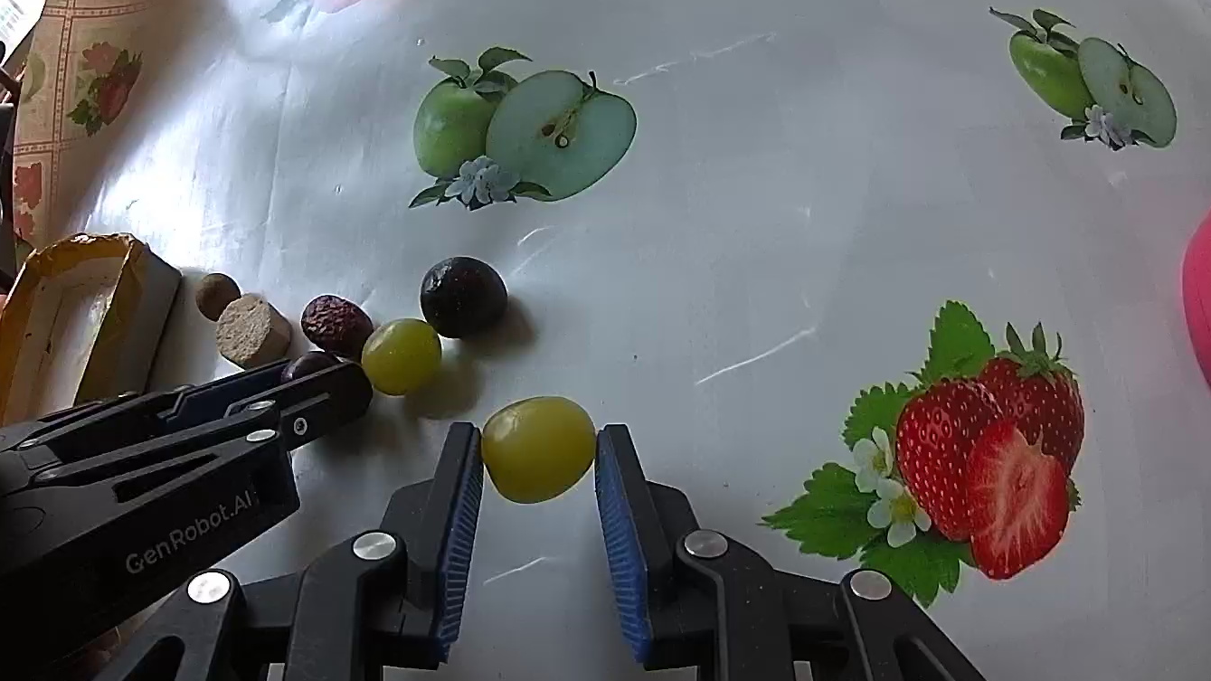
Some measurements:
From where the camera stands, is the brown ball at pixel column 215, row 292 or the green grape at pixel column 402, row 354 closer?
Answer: the green grape
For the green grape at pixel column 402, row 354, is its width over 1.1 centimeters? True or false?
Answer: true
